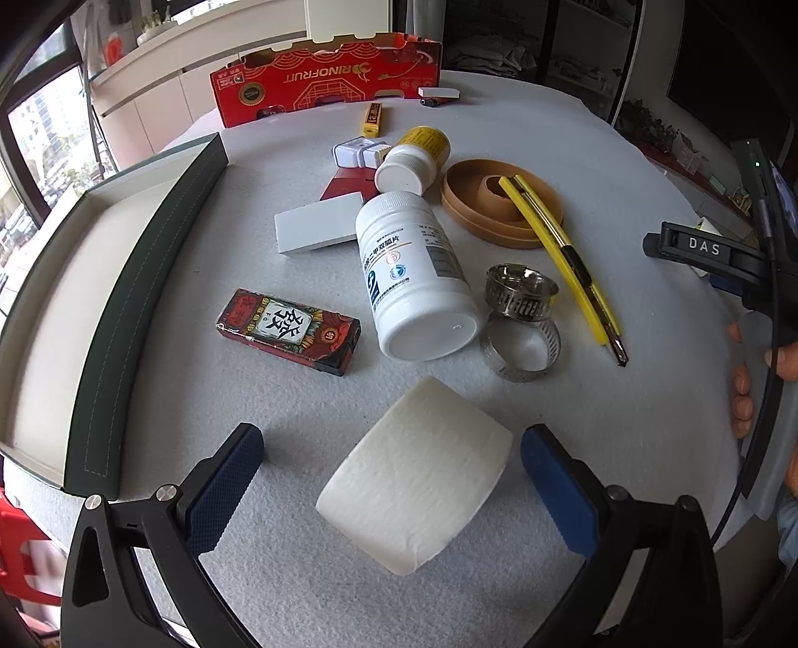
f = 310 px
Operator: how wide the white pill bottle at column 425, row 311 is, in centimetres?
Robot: 4
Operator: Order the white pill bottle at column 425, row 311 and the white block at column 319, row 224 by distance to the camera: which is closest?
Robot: white pill bottle
